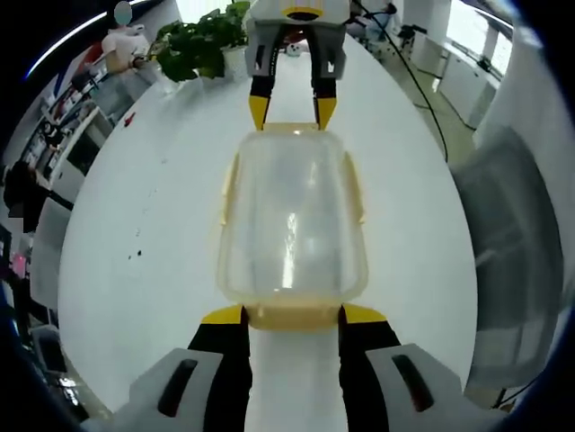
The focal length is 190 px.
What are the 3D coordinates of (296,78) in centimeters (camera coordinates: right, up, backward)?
(1.1, 39.2, -44.0)

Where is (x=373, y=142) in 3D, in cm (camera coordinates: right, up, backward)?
(15.1, 13.8, -31.4)

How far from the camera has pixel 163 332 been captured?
0.667 feet

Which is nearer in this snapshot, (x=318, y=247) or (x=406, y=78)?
(x=318, y=247)

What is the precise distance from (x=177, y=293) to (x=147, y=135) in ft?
1.595

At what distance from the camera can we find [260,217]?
213 millimetres

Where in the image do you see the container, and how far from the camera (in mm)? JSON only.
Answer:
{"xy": [292, 226], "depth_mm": 210}

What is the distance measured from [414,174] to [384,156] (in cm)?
6.3

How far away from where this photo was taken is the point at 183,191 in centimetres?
30.4

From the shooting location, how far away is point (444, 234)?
9.13 inches

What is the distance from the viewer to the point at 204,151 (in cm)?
34.0

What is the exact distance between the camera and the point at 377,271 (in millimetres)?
225

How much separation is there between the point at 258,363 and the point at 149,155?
0.505 metres

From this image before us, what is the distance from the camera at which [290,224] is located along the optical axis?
210 mm

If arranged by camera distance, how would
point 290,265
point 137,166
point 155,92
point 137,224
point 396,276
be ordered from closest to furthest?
1. point 290,265
2. point 396,276
3. point 137,224
4. point 137,166
5. point 155,92

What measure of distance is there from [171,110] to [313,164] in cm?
55.5

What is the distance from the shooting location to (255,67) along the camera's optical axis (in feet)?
0.465

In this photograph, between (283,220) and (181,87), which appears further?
(181,87)
